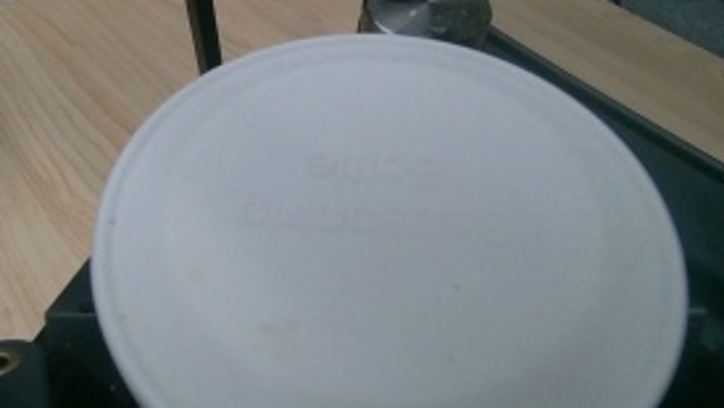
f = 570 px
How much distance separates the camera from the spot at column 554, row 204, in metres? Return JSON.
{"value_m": 0.080}

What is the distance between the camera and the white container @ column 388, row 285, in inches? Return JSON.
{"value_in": 2.8}

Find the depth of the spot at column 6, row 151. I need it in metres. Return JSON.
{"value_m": 0.322}

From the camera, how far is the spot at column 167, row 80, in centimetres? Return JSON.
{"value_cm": 37.1}

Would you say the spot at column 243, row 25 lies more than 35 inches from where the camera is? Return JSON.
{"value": false}

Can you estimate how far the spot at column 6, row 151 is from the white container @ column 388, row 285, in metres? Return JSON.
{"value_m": 0.335}

